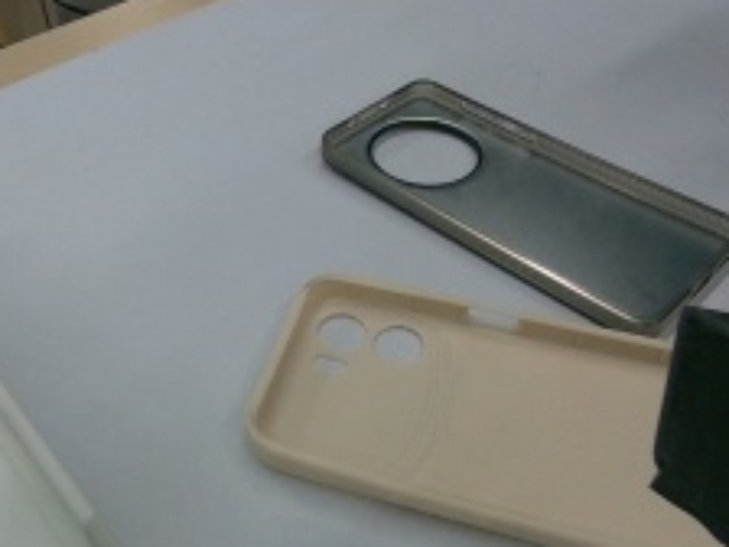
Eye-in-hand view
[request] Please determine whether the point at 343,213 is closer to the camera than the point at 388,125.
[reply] Yes
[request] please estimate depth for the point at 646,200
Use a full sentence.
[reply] The estimated depth of the point at 646,200 from the camera is 13.0 inches.
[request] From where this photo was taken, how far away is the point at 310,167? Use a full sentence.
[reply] Relative to the camera, the point at 310,167 sits at a depth of 13.5 inches.
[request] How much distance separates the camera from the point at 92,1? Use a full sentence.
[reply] The range from the camera to the point at 92,1 is 79.5 inches.
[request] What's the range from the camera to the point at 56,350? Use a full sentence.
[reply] By my estimate, the point at 56,350 is 9.9 inches from the camera.
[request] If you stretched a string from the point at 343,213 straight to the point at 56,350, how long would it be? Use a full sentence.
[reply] From the point at 343,213 to the point at 56,350 it is 5.3 inches.
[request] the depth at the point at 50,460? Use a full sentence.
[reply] From the viewpoint of this photo, the point at 50,460 is 4.4 inches away.
